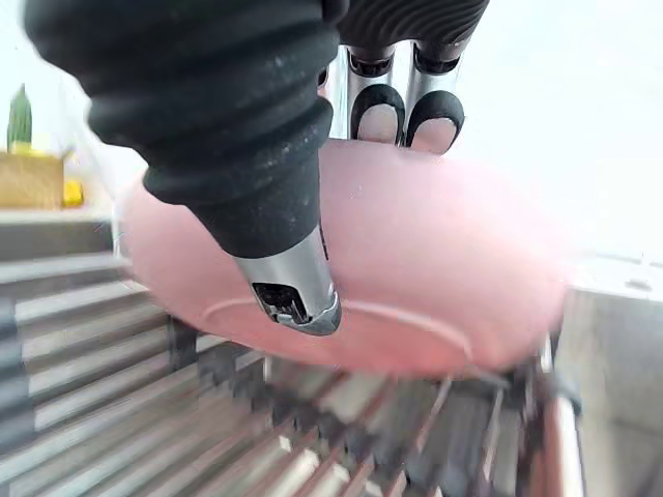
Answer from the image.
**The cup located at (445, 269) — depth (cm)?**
9.1 centimetres

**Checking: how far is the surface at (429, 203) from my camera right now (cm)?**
10.1 centimetres

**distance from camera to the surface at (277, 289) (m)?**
0.077 metres

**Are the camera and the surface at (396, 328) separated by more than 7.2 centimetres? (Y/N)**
Y

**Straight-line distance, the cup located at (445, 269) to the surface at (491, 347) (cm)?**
2.6 centimetres

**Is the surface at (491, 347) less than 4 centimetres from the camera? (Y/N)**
N

